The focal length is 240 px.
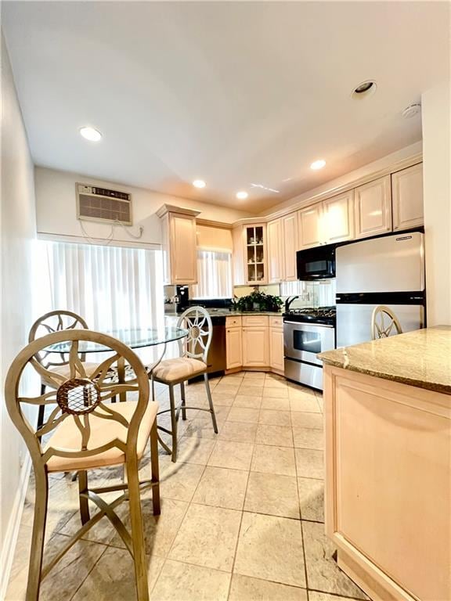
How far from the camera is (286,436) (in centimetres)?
199

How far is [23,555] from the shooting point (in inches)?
44.1

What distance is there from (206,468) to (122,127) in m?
2.86

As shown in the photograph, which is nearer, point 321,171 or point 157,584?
point 157,584

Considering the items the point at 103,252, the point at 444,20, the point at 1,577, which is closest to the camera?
the point at 1,577

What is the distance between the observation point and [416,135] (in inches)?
93.0

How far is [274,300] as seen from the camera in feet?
13.3

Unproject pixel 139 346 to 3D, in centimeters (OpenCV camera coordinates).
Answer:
(-54, 29, 151)

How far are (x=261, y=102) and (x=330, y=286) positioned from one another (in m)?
2.32

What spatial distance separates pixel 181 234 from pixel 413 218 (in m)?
2.69

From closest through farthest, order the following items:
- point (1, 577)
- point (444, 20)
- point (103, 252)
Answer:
point (1, 577) → point (444, 20) → point (103, 252)

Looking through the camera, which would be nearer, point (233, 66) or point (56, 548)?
point (56, 548)

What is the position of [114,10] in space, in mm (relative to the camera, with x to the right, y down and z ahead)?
(-582, -1525, 1260)

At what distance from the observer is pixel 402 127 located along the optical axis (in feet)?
7.36

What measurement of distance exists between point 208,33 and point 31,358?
1.91 m

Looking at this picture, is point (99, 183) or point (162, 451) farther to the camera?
point (99, 183)

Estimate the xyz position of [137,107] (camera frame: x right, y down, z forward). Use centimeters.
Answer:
(-70, -154, 191)

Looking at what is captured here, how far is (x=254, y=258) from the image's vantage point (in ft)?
13.3

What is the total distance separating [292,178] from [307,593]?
363cm

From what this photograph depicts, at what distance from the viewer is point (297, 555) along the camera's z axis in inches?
42.4

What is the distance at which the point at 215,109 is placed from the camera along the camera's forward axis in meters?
1.95

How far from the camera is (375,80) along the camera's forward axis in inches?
68.0

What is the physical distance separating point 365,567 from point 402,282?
187 cm
